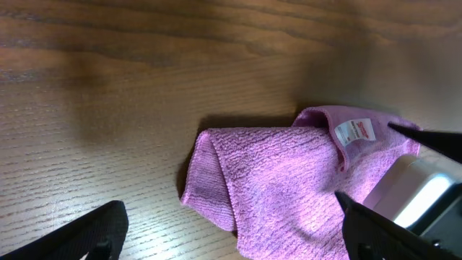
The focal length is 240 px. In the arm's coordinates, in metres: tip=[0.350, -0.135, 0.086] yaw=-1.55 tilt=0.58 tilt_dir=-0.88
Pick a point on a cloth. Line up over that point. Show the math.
Cloth: pixel (268, 172)
Spot straight below the gripper: (173, 161)
Error right in the picture: about 0.070 m
Error up in the picture: about -0.010 m
Picture right, in the arm's axes = (cos(yaw), sin(yaw)) = (cos(-1.55), sin(-1.55)) = (0.021, -1.000)
Picture up, in the arm's axes = (-sin(yaw), cos(yaw)) = (1.000, 0.021)
Move = error right * picture right + error up * picture up = 0.070 * (0.021, -1.000) + (-0.010) * (1.000, 0.021) = (-0.009, -0.070) m
Goal = tip + move = (0.350, -0.135) + (-0.009, -0.070) = (0.341, -0.205) m
Distance to move = sqrt((-0.009)^2 + (-0.070)^2) = 0.071 m
Lined up before the move (within 0.02 m)? 0.071 >= 0.02, so no
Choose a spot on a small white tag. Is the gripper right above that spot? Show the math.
Small white tag: pixel (354, 130)
Spot straight below the gripper: (173, 161)
Error right in the picture: about 0.160 m
Error up in the picture: about 0.021 m
Picture right, in the arm's axes = (cos(yaw), sin(yaw)) = (cos(-1.55), sin(-1.55)) = (0.021, -1.000)
Picture up, in the arm's axes = (-sin(yaw), cos(yaw)) = (1.000, 0.021)
Move = error right * picture right + error up * picture up = 0.160 * (0.021, -1.000) + 0.021 * (1.000, 0.021) = (0.024, -0.160) m
Goal = tip + move = (0.350, -0.135) + (0.024, -0.160) = (0.374, -0.295) m
Distance to move = sqrt(0.024^2 + (-0.160)^2) = 0.162 m
Lined up (within 0.02 m)? 0.162 >= 0.02, so no
